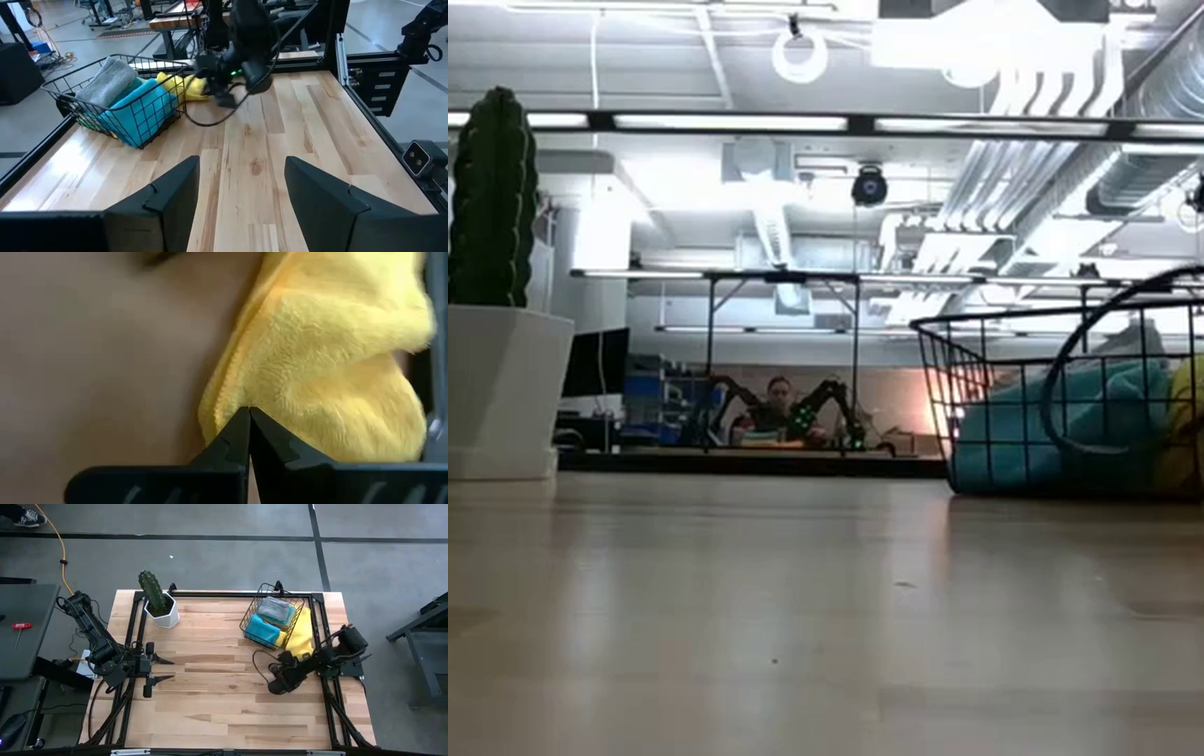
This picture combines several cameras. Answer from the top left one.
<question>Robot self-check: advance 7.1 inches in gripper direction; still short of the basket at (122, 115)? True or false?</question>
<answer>True.</answer>
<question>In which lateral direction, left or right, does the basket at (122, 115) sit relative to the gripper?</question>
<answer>left</answer>
